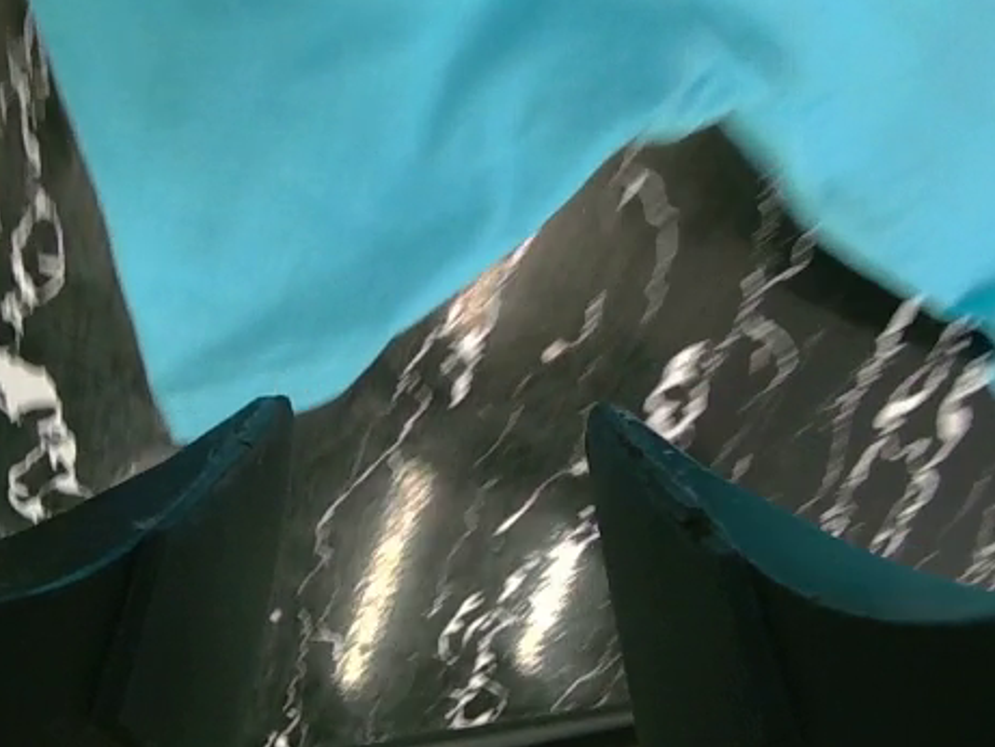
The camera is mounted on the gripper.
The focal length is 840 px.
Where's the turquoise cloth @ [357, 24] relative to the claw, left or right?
Pretty sure it's left.
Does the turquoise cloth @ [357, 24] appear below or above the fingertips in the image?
The turquoise cloth @ [357, 24] appears above the fingertips in the image.
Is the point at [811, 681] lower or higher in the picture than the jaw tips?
The point at [811, 681] is lower in the picture.
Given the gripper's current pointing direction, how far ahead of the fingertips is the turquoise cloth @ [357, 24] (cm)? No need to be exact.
About 9 centimeters.
